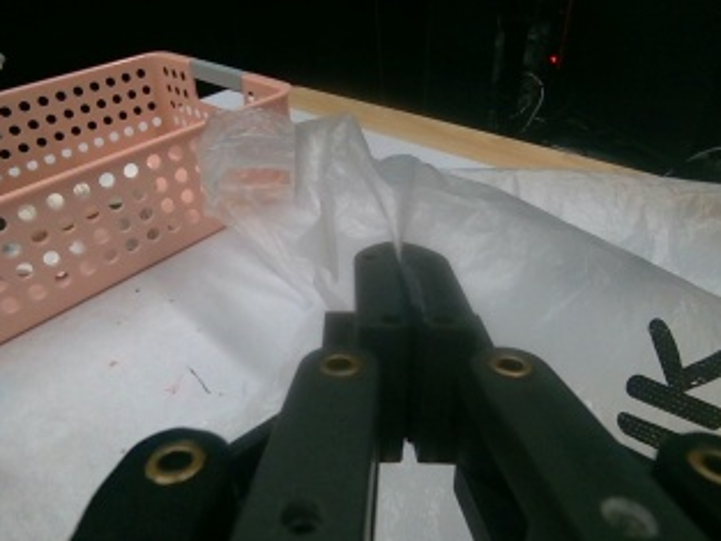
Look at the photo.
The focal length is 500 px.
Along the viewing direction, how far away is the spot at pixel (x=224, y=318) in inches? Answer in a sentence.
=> That's 11.4 inches.
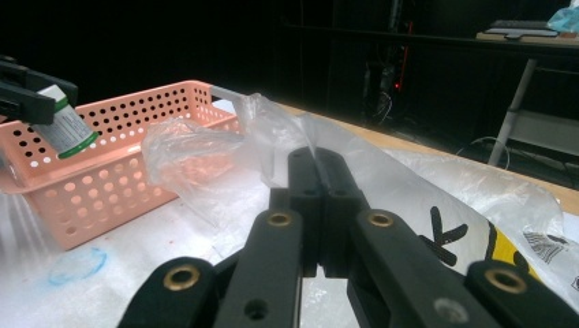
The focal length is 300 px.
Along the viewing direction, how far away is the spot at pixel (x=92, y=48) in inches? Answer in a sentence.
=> That's 40.7 inches.
